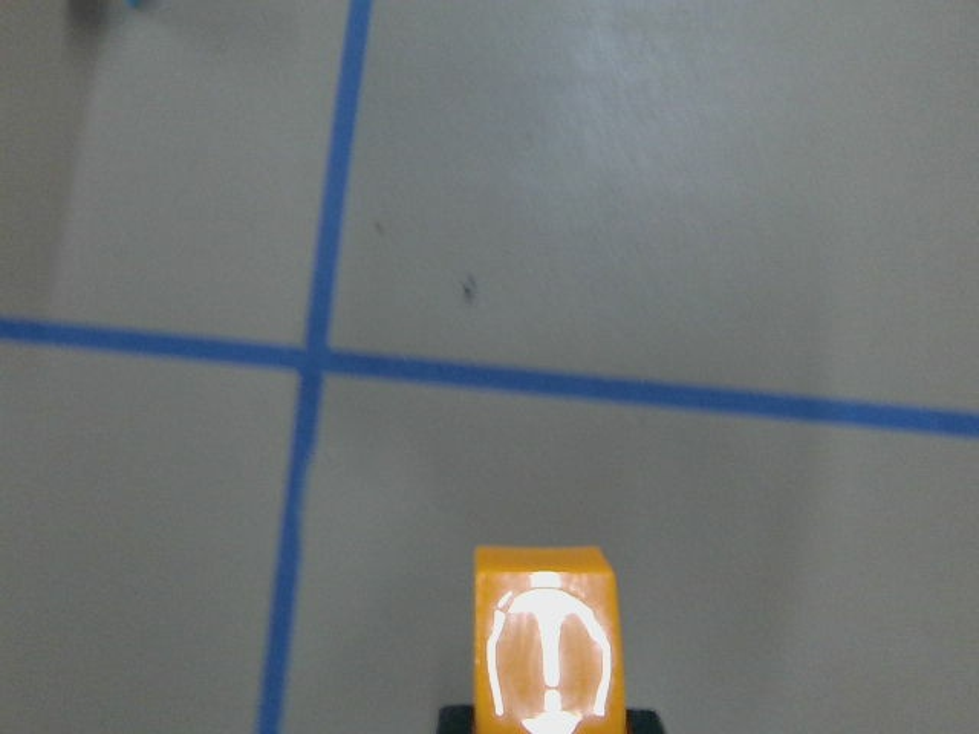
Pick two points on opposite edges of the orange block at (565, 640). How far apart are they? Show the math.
Real size: about 3.0 cm
Edge pixels: (474, 640), (620, 640)
Size in the image = 620 - 474 = 146 px
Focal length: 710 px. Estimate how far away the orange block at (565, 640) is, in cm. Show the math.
Depth = focal length * real size / size in the image = 710 * 3.0 / 146 = 14.6 cm
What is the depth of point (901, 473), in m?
0.280
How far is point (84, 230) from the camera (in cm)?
30.6
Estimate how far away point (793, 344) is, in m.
0.288
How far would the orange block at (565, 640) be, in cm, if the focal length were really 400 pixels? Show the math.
Depth = focal length * real size / size in the image = 400 * 3.0 / 146 = 8.2 cm
